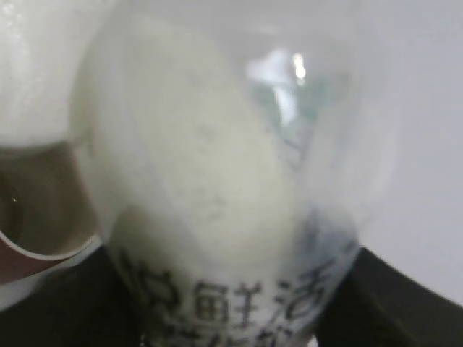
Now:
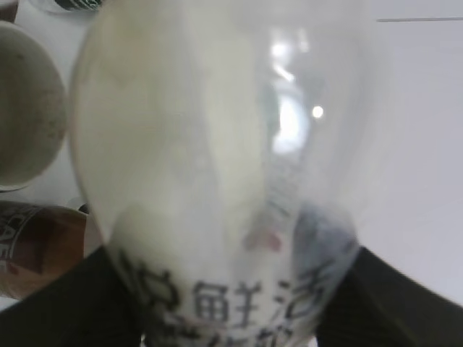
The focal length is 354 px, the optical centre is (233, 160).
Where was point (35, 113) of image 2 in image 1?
[77, 181]
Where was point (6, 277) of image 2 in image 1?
hidden
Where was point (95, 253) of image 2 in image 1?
on the gripper
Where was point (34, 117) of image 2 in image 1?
[77, 185]
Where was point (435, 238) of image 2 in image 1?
out of view
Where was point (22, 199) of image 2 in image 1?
hidden
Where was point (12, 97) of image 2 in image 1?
[55, 174]
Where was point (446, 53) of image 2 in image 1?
out of view
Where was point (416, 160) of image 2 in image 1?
out of view
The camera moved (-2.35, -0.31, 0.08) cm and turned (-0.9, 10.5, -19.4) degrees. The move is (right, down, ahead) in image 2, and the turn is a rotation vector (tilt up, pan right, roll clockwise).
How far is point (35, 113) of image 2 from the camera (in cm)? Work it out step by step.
Match in image 1: (77, 181)
Lens distortion: small
With the camera's turn undone = (77, 181) rotated by (0.9, -10.5, 19.4) degrees = (-4, 107)
Shift in x = -4 - 35 = -39 px
Pixels from centre = -4 - 233 = -237 px
Depth = (focal length * move right - pixels from centre * move ahead) / shift = (354 * (-2.35) - (-237) * 0.08) / (-39) = (-831.9 - (-18.96)) / (-39) = -812.94 / (-39) = 20.8 cm
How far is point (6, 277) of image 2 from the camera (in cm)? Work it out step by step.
Match in image 1: hidden, so can't triangulate
Estimated depth: about 19.1 cm
